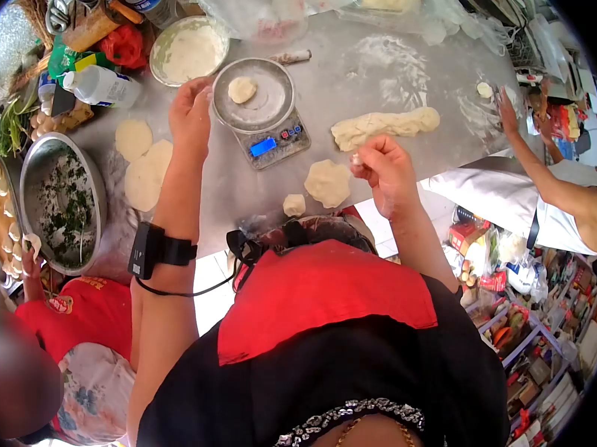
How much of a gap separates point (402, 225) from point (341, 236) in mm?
158

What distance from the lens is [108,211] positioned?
455 millimetres

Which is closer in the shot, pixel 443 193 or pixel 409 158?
pixel 409 158

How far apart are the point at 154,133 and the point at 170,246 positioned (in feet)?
1.071

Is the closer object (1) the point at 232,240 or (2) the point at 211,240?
(1) the point at 232,240

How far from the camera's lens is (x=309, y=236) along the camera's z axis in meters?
0.416

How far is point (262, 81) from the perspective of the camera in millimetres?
376

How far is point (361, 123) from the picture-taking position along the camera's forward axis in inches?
17.62

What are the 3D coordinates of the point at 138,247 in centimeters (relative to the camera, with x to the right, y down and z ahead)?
(-18.5, 2.8, 21.9)

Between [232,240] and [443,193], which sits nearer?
[232,240]

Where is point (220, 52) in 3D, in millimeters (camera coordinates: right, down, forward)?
(-150, -351, 349)

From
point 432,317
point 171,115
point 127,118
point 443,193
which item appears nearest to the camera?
point 432,317

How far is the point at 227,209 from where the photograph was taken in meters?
0.544

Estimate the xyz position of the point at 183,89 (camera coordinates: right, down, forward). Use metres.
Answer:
(-0.158, -0.192, 0.252)

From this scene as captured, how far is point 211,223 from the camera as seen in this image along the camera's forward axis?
51.4 cm

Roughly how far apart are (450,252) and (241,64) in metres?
1.931

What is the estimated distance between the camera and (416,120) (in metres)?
0.461

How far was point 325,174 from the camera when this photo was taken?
1.638 feet

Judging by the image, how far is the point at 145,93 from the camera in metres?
0.378

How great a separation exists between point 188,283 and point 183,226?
0.091 meters

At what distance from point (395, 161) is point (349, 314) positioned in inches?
8.03

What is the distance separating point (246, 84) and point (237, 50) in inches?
6.44

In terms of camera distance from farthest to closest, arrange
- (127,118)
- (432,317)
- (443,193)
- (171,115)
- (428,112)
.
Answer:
(443,193)
(428,112)
(127,118)
(171,115)
(432,317)
